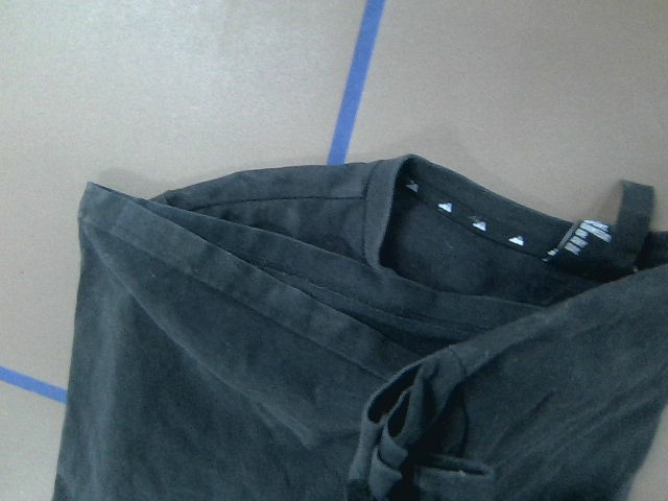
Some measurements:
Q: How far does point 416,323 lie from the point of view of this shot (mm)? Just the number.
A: 252
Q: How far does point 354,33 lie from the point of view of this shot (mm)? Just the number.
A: 262
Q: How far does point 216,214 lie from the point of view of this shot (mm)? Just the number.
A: 277
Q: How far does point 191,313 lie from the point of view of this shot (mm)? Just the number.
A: 282
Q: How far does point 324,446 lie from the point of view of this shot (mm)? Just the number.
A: 276
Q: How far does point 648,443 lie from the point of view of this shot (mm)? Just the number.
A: 250
